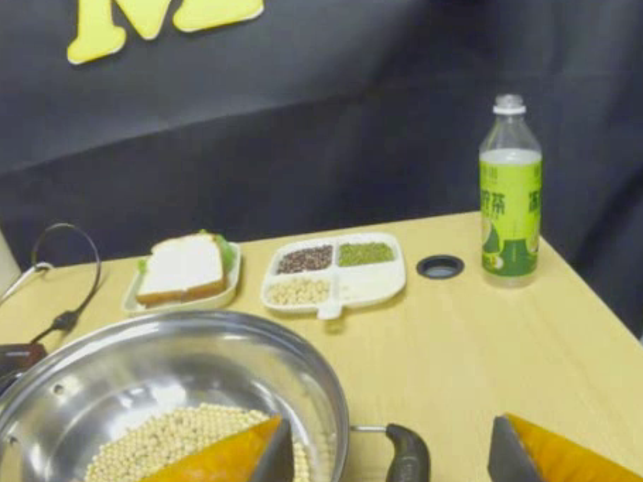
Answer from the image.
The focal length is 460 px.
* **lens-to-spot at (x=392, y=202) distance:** 0.775 meters
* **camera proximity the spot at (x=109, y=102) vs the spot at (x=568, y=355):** The spot at (x=568, y=355)
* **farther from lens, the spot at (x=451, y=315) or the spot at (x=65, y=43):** The spot at (x=65, y=43)
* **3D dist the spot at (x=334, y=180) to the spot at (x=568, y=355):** 0.528 meters
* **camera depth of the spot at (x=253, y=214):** 0.789 meters
